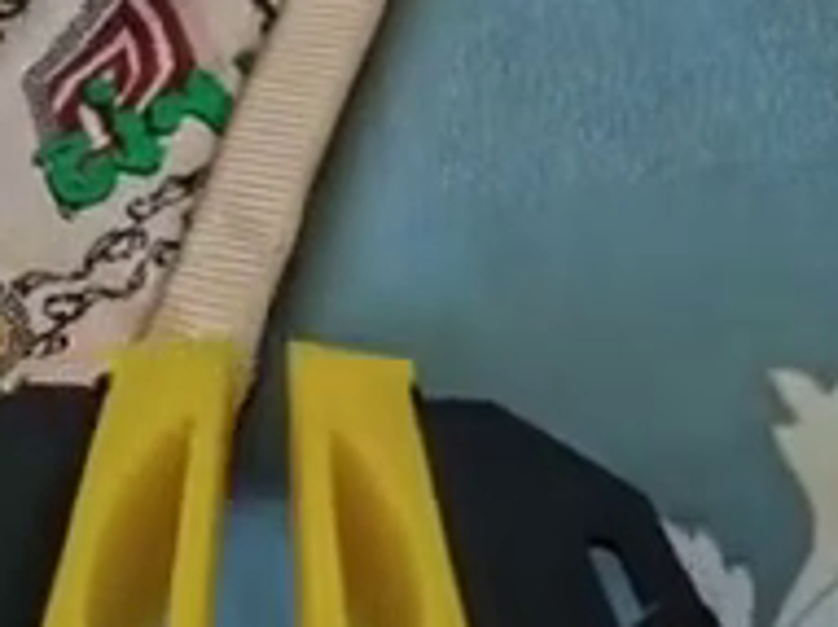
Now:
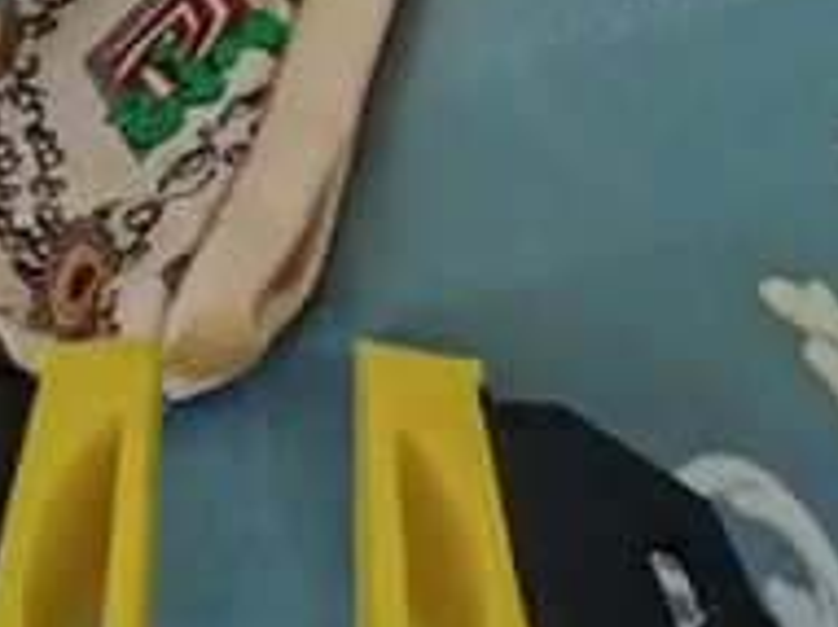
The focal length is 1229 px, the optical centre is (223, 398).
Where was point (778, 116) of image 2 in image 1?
[706, 328]
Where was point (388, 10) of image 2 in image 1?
[339, 101]
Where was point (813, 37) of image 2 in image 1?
[765, 233]
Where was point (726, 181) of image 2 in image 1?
[637, 388]
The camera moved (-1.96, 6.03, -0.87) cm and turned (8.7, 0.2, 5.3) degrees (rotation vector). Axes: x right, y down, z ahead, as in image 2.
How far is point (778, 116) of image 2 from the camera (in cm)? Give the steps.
Match in image 1: (706, 328)
Lens distortion: too large to triangulate
Depth by eye ≈ 20.5 cm
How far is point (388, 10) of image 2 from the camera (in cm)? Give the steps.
Match in image 1: (339, 101)
Lens distortion: too large to triangulate
Depth by eye ≈ 25.9 cm
